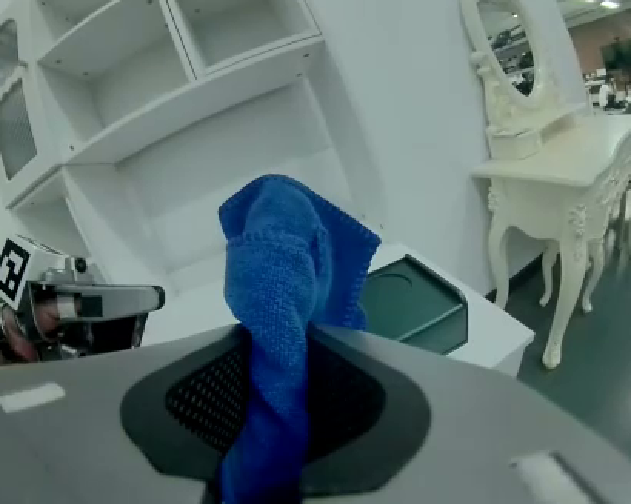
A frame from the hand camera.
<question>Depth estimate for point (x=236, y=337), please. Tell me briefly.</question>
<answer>The estimated depth of point (x=236, y=337) from the camera is 8.9 centimeters.</answer>
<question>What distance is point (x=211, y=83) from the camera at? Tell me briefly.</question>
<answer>The camera sees point (x=211, y=83) at a depth of 38.0 centimeters.</answer>
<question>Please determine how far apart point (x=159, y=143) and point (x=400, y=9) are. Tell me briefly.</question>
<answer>Point (x=400, y=9) lies at a distance from point (x=159, y=143) of about 98.8 centimeters.</answer>
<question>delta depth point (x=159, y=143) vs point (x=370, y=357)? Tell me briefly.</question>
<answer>The additional distance from the camera to point (x=159, y=143), beyond point (x=370, y=357), is 51.7 centimeters.</answer>
